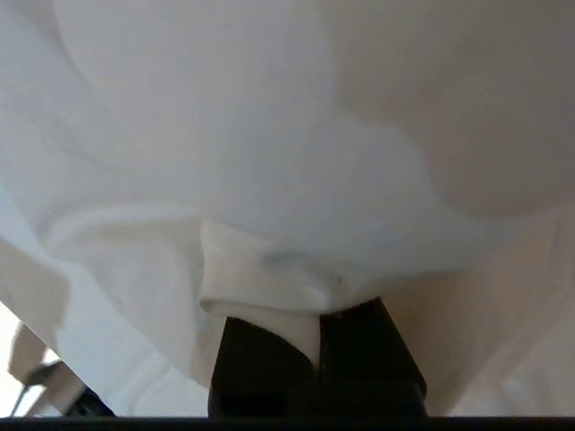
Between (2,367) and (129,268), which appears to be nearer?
(129,268)

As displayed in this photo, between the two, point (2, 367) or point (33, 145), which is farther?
point (2, 367)

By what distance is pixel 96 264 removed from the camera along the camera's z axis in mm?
286

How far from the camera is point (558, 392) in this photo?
0.216m

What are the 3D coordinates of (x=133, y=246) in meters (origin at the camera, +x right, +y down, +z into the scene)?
(-0.107, 0.021, 0.264)

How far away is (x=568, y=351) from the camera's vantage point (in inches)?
8.51

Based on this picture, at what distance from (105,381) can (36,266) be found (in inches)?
4.60

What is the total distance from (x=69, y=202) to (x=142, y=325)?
0.357 ft

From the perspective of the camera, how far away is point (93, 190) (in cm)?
27.2

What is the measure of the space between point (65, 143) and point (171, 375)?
7.49 inches

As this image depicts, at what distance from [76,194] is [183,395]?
0.550ft

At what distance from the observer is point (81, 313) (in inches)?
12.05

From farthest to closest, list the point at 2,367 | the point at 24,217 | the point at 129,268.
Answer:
the point at 2,367 > the point at 24,217 > the point at 129,268

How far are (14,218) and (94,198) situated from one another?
0.414 feet

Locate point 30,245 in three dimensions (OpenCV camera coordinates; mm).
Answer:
(-227, 27, 328)

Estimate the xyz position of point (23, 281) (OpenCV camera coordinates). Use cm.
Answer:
(-23.5, 5.8, 33.0)

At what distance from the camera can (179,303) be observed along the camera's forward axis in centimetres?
25.1

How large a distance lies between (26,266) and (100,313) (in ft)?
0.305

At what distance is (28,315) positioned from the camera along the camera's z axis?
32.9 centimetres

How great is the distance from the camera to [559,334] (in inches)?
8.53

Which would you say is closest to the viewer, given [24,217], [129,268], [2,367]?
[129,268]

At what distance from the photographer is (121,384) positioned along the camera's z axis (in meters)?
0.295
